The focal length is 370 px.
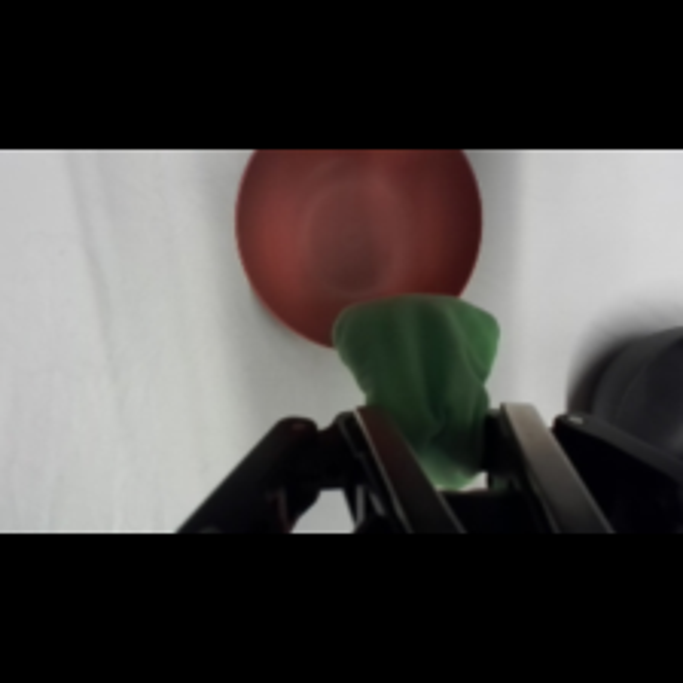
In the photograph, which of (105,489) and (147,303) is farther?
(105,489)

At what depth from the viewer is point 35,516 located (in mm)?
343

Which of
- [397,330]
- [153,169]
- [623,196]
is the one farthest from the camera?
[623,196]

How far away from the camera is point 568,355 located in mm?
355

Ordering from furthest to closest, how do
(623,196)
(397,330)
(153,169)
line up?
(623,196) > (153,169) > (397,330)

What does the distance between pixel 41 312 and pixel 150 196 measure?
0.135 m

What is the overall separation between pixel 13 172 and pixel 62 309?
0.109m

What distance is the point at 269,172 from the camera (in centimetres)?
26.6

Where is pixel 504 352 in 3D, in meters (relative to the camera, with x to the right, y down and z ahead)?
(0.153, 0.006, 0.349)

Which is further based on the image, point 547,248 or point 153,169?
point 547,248

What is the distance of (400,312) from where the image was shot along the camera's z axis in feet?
0.463

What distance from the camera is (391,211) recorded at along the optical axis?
0.307 m

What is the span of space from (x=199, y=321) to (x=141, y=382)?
0.076 meters

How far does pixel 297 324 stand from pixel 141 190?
0.170 metres

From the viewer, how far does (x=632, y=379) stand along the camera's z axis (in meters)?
0.296

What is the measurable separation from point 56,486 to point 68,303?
171 mm

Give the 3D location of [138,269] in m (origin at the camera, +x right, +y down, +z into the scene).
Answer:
(-0.171, -0.064, 0.309)

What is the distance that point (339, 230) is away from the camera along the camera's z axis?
1.011 feet

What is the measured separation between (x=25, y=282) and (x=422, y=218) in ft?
1.084

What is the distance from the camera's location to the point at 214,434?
34.3 cm

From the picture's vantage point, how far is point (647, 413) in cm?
36.2

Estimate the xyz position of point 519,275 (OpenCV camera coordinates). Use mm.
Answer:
(161, -64, 336)

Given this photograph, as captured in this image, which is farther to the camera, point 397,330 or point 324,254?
point 324,254
